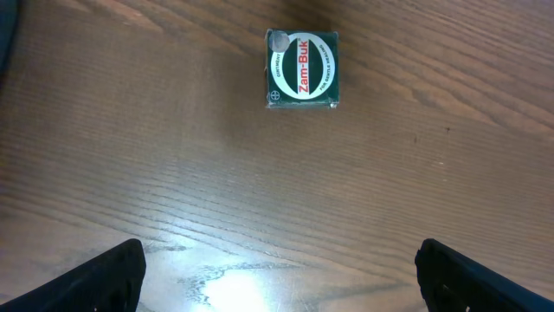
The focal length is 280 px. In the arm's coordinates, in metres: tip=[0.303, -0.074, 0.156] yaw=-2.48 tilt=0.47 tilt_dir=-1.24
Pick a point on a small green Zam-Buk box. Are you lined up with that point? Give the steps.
Small green Zam-Buk box: at (303, 51)
Going straight down, the gripper lands at: (248, 191)
Offset right in the picture ≈ 0.044 m
Offset up in the picture ≈ 0.122 m
Picture right, in the arm's axes = (cos(yaw), sin(yaw)) = (cos(-2.48), sin(-2.48)) = (-0.789, -0.614)
Picture up, in the arm's axes = (-sin(yaw), cos(yaw)) = (0.614, -0.789)
Move = offset right × picture right + offset up × picture up = 0.044 × (-0.789, -0.614) + 0.122 × (0.614, -0.789) = (0.040, -0.123) m
New position = tip + move = (0.303, -0.074) + (0.040, -0.123) = (0.343, -0.197) m
Distance to move = √(0.040² + (-0.123)²) = 0.129 m
Lined up (within 0.02 m)? 0.129 ≥ 0.02, so no
